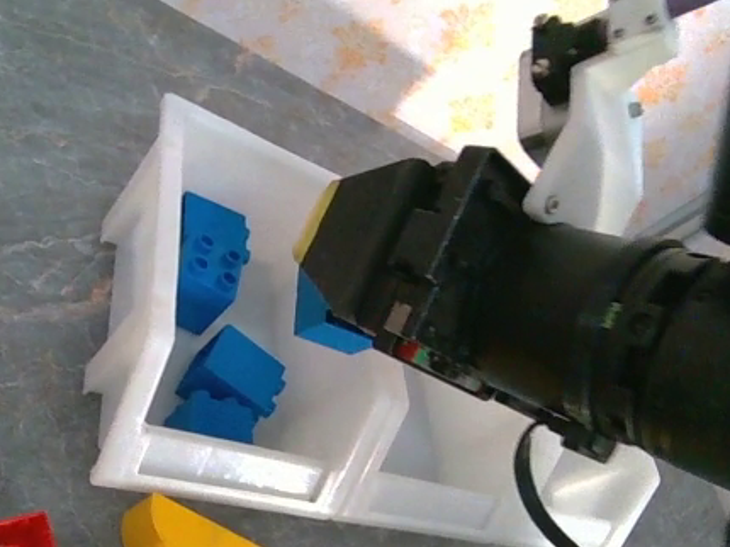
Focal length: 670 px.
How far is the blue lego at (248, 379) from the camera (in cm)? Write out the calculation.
Actual span ≈ 4.5 cm
Edges: (196, 357), (278, 392)
Span in the image = sqrt((278 - 196)^2 + (392 - 357)^2) = 89 px
Depth = focal length * actual span / span in the image = 670 * 4.5 / 89 = 33.9 cm
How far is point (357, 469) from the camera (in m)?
0.319
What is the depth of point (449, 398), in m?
0.436
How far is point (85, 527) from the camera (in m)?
0.280
